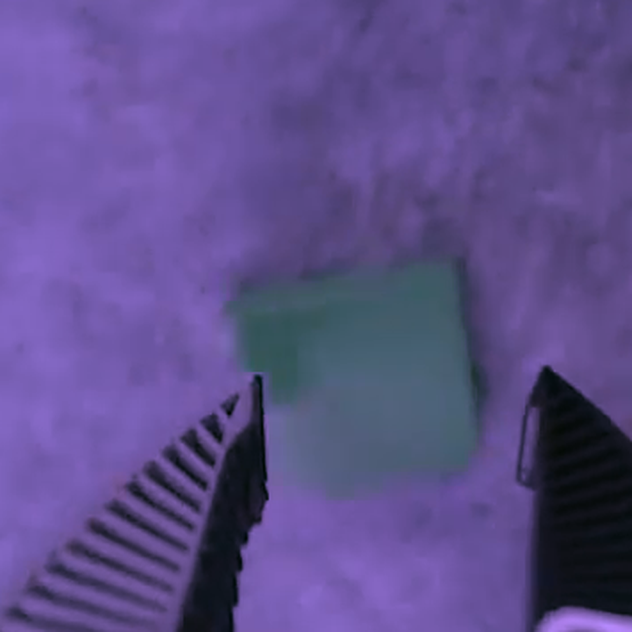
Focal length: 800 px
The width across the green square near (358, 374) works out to 3.3 cm.
